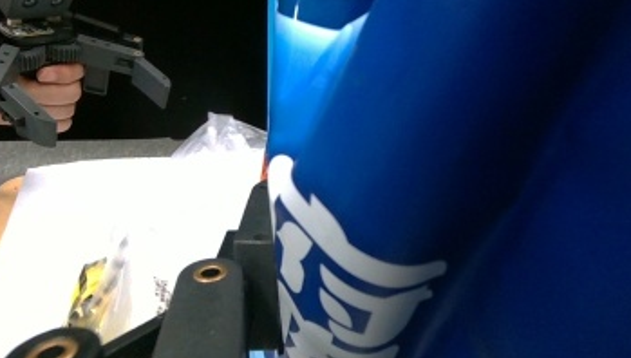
Question: Tell me how far into the scene the surface at 219,141 sits, measured from the camera.
Answer: 37.0 cm

Question: Let me know how far beyond the surface at 196,315 the surface at 109,196 sits along the viewing direction.
Answer: 35.7 cm

Question: Say the depth of the surface at 203,205.
Answer: 41.1 cm

Question: Kindly provide the distance between the surface at 127,244 and the surface at 109,196.
Answer: 15.1 cm

Question: Find how much deeper the surface at 46,273 is than the surface at 127,244 in this image.
Answer: 4.9 cm

Question: I'd like to know the distance between the surface at 219,141 and the surface at 203,205.
Answer: 8.0 cm

Question: Can you tell how far the surface at 18,44 is from the camera?
Answer: 27.2 cm

